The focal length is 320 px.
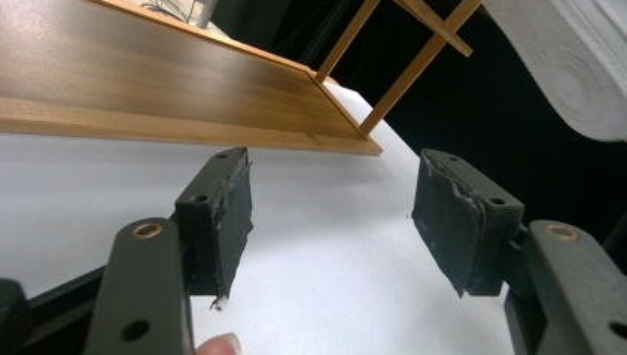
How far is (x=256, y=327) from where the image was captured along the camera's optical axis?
18.9 centimetres

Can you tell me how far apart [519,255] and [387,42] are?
4.755 feet

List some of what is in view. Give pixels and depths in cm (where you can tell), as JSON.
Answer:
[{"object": "wooden shelf", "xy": [170, 88], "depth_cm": 30.2}, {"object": "white ribbed shoe sole", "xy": [571, 66]}, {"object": "white table", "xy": [326, 282], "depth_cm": 24.7}]

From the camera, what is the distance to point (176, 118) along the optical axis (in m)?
0.276

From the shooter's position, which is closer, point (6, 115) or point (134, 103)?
point (6, 115)

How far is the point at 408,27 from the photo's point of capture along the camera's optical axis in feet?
4.309

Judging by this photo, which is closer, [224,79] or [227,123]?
[227,123]

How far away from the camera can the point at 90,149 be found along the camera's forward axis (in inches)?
8.19

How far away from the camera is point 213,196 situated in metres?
0.077

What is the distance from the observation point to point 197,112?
300mm

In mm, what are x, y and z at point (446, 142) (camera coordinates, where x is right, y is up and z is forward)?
(504, 133, 1227)

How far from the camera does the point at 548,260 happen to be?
0.061 metres

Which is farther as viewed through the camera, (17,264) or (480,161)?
(480,161)

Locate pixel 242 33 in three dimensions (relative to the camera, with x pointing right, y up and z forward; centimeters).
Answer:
(-43.7, 87.9, 197.2)

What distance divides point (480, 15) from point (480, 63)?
172mm

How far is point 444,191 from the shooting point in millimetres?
93

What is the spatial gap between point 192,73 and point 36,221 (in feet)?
0.754

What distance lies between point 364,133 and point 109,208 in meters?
0.395
